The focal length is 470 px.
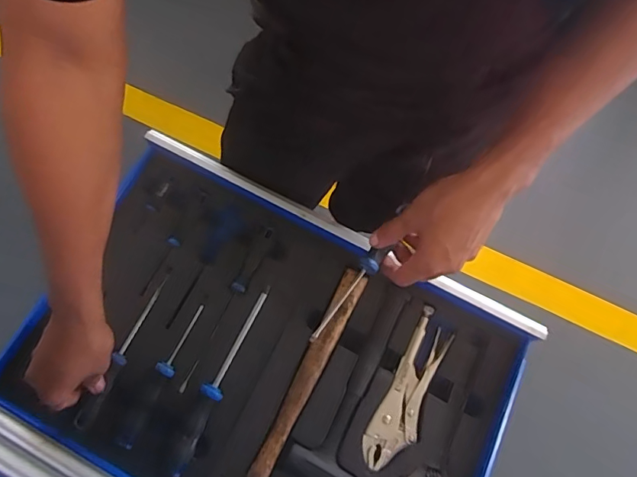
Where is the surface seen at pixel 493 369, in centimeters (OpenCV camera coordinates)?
(22.5, 17.1, 64.1)

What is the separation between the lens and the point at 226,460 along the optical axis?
57.1 cm

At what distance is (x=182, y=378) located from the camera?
59.4cm

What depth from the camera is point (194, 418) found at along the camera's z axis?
1.905 ft

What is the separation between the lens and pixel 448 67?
0.39 m

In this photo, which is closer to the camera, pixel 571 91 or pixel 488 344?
pixel 571 91

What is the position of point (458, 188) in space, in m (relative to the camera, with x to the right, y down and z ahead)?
(0.124, -0.046, 0.433)

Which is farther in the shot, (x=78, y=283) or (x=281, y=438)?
(x=281, y=438)

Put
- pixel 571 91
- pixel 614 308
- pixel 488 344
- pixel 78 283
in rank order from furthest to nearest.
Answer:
1. pixel 614 308
2. pixel 488 344
3. pixel 78 283
4. pixel 571 91

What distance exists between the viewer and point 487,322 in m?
0.66

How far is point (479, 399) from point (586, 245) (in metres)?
1.25

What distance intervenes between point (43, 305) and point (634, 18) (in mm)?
667

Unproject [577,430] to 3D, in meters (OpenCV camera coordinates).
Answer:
(1.022, 0.763, 1.993)

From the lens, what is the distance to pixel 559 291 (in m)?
1.64

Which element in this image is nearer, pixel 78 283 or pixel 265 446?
pixel 78 283

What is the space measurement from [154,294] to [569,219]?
5.081ft

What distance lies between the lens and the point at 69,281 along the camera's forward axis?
0.41 meters

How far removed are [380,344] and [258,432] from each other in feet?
0.63

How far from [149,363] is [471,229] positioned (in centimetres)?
42.2

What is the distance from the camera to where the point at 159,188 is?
2.148ft

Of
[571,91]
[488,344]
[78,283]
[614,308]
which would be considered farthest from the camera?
[614,308]

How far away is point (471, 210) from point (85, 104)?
1.100ft

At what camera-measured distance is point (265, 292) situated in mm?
637
